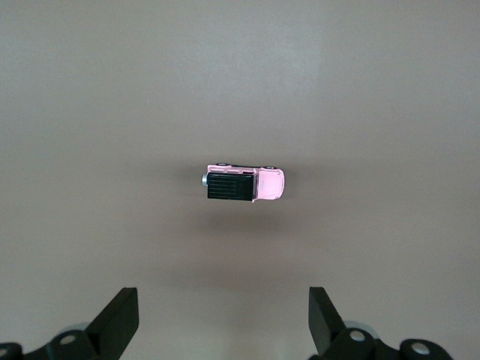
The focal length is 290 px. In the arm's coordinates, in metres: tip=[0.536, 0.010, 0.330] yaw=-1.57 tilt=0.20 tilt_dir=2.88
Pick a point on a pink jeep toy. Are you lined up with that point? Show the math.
Pink jeep toy: pixel (227, 181)
Going straight down, the gripper lands at: (244, 173)
Error right in the image ≈ -0.025 m
Error up in the image ≈ -0.010 m
Image right, in the arm's axes = (cos(yaw), sin(yaw)) = (cos(-1.57), sin(-1.57)) = (0.001, -1.000)
Image up, in the arm's axes = (-sin(yaw), cos(yaw)) = (1.000, 0.001)
Move = error right * image right + error up * image up = -0.025 * (0.001, -1.000) + (-0.010) * (1.000, 0.001) = (-0.010, 0.025) m
Target = tip + move = (0.536, 0.010) + (-0.010, 0.025) = (0.526, 0.035) m
Distance to move = sqrt((-0.010)^2 + 0.025^2) = 0.027 m
Lined up (within 0.02 m)? 0.027 >= 0.02, so no
